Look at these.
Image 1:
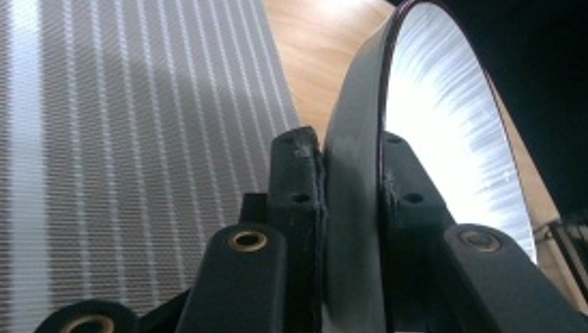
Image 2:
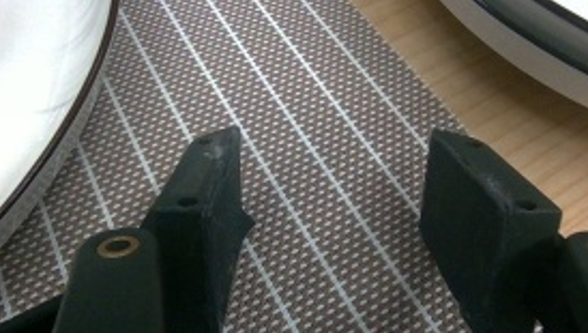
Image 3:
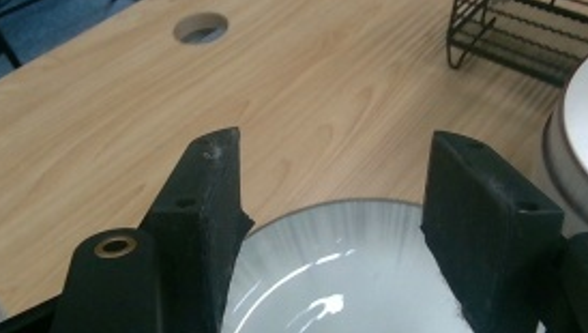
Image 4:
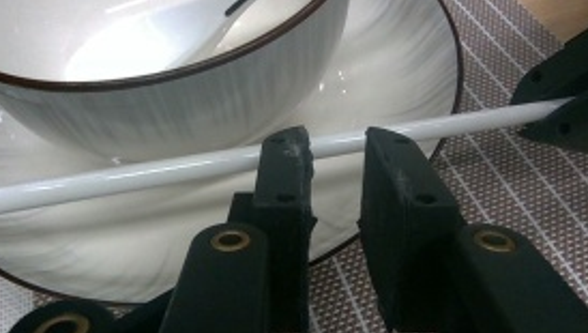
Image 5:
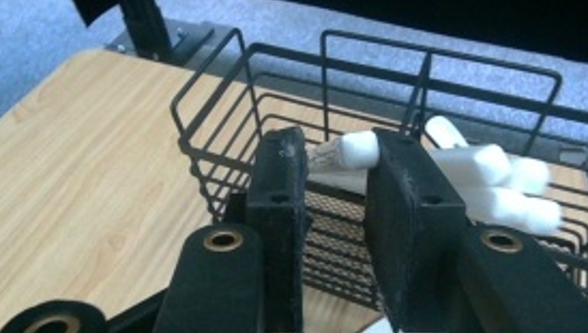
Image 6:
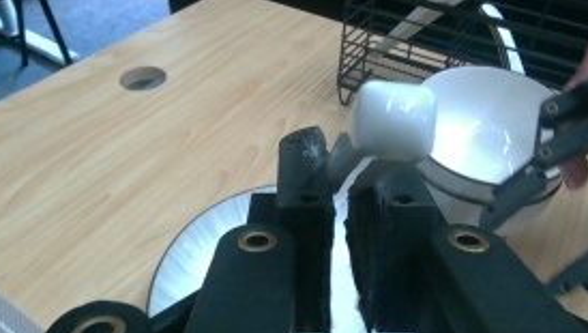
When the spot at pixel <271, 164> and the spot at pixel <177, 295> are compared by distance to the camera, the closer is the spot at pixel <177, 295>.
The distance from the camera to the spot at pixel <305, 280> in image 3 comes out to 9.3 inches.
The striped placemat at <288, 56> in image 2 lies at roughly 5.2 inches from the camera.
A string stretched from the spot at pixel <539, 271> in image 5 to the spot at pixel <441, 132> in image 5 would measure 7.1 inches.
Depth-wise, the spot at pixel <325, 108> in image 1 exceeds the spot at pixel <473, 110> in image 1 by 4.9 inches.
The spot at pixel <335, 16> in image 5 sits 60.6 inches from the camera.
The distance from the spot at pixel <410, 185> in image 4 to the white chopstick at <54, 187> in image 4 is 2.8 inches.
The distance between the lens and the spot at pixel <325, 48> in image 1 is 14.5 inches.
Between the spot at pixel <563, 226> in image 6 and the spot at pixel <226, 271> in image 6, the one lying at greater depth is the spot at pixel <563, 226> in image 6.
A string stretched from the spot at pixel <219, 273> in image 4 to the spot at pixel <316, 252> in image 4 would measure 2.3 inches.
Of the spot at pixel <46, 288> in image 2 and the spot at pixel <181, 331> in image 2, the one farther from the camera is the spot at pixel <46, 288> in image 2.
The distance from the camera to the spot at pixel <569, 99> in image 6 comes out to 8.9 inches.
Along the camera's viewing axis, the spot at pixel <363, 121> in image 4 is 6.6 inches out.
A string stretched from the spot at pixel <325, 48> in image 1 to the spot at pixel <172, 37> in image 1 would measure 6.0 inches.
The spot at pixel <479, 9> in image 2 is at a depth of 4.0 inches.
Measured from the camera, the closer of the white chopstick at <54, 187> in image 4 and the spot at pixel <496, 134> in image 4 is the white chopstick at <54, 187> in image 4.
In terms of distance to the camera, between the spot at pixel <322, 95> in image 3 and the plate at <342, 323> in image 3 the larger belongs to the spot at pixel <322, 95> in image 3.
